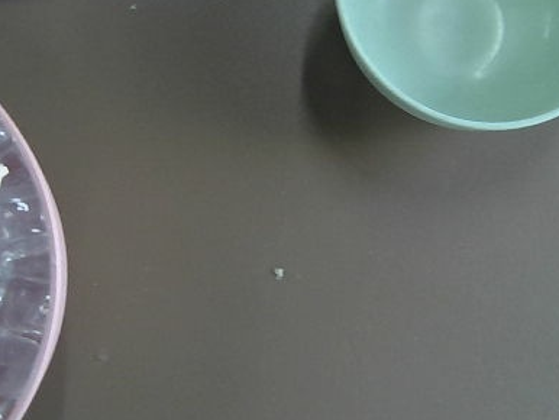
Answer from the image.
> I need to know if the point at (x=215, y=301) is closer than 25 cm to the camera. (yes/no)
no
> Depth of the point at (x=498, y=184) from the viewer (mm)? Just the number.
346
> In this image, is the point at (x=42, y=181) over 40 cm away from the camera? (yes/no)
no
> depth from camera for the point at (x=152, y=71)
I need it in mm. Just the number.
346
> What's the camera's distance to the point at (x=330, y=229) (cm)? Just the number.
34.1
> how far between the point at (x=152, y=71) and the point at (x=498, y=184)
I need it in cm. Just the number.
18.7
